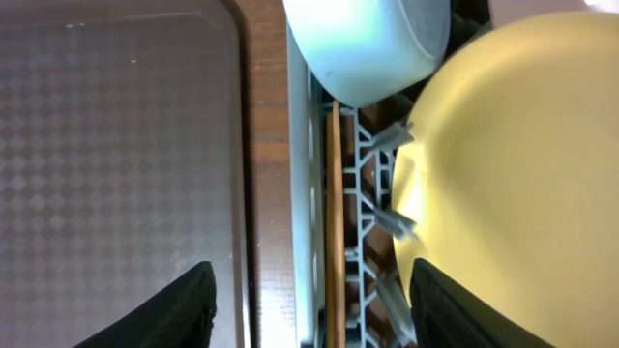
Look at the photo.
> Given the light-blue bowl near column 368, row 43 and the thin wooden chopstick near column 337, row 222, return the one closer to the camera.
light-blue bowl
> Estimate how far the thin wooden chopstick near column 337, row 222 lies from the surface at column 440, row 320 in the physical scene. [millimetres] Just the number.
153
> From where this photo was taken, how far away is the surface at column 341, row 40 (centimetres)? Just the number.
14.7
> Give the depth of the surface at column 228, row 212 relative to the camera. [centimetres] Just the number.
25.9
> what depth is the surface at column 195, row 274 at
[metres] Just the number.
0.083
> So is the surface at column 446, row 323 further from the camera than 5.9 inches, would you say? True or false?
False.
